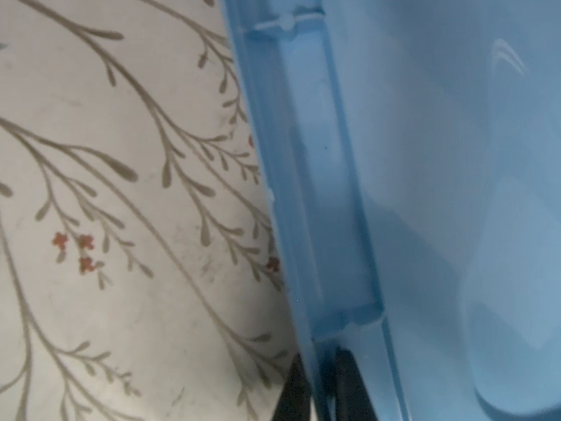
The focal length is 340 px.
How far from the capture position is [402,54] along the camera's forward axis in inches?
3.43

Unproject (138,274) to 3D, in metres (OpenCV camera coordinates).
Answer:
(-0.038, 0.016, 0.099)

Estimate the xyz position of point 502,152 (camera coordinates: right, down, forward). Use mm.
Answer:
(64, -16, 89)

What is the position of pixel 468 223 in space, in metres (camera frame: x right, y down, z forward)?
(0.055, 0.003, 0.093)

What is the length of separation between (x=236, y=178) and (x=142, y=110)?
30 mm

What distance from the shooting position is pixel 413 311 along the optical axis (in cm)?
9.7

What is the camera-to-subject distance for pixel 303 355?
0.305 ft

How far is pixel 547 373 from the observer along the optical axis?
0.098 meters

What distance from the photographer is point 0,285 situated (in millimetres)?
101

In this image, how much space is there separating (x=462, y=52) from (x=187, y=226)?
89mm

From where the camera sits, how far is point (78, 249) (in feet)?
0.325

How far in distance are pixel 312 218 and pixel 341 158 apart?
0.058 feet

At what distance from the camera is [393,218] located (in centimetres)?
9.4

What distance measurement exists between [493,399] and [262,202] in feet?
0.292

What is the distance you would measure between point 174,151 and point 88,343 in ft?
0.177

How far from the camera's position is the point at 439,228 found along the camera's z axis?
9.4cm

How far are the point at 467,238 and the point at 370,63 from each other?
54mm

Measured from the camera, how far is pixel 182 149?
0.095 metres
